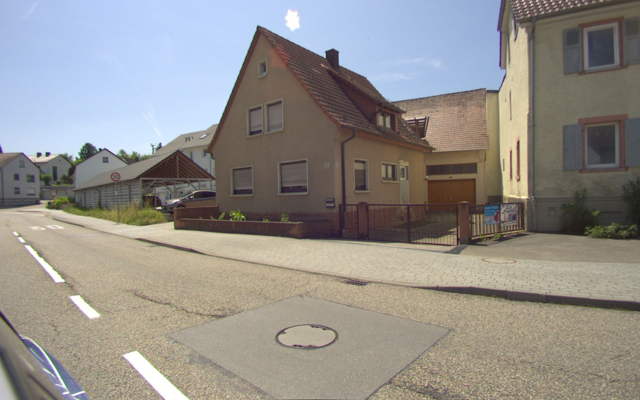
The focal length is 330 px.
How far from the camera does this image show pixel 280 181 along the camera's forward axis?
49.1 feet

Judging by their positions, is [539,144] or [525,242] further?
[539,144]

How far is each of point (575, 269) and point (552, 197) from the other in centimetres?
623

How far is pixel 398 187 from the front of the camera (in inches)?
676

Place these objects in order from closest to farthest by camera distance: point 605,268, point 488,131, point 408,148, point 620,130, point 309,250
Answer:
point 605,268, point 309,250, point 620,130, point 408,148, point 488,131

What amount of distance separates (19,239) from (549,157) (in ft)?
71.7

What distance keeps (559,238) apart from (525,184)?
129 inches

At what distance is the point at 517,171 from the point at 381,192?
6204mm

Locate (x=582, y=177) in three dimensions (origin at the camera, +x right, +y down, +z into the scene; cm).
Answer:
(885, -69, 1099)

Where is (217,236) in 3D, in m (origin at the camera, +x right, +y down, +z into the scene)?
(-3.80, 1.43, 13.00)

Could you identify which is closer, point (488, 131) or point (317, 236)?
point (317, 236)

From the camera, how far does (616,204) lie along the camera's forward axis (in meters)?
10.5

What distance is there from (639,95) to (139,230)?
69.8 ft

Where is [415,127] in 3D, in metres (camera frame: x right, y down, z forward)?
(6.79, -4.70, 22.44)

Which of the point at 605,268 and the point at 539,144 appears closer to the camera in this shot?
the point at 605,268

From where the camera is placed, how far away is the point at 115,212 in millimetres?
25385

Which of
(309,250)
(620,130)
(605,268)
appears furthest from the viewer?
(620,130)

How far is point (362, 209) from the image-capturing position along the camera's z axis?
40.2 feet

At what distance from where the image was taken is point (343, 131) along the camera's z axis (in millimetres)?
12819

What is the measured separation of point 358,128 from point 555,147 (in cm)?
678

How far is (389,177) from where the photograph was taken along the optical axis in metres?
16.9

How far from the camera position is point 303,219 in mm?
14001

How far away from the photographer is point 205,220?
17.4 metres
